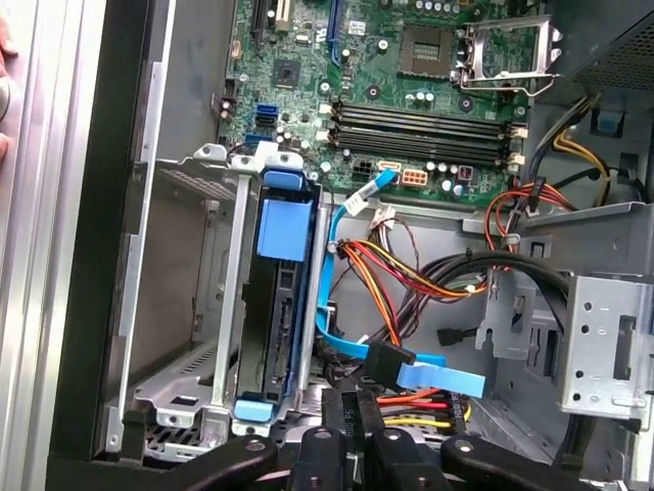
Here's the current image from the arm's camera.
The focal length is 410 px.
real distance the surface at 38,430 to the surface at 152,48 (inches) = 13.5
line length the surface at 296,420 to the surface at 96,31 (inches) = 14.3
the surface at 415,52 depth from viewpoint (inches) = 12.7
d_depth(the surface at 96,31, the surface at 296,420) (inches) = 5.6
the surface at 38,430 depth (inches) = 13.5
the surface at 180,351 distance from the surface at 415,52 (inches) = 11.6
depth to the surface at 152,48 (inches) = 6.9
